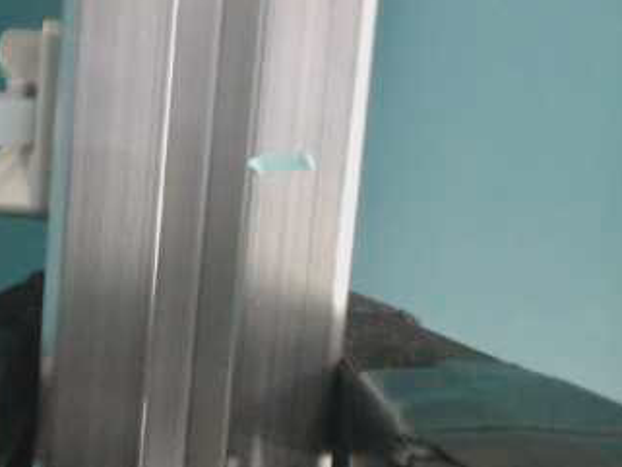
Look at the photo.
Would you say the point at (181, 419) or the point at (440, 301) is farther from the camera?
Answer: The point at (440, 301) is farther.
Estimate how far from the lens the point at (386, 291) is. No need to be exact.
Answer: Roughly 20 cm.
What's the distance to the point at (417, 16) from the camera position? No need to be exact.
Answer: The depth is 19 cm.
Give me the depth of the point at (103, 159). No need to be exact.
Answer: Maybe 11 cm.
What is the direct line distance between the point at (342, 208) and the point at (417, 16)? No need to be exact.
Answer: Close to 8 cm.
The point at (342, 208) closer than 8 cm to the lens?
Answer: No.
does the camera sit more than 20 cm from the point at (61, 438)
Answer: No.
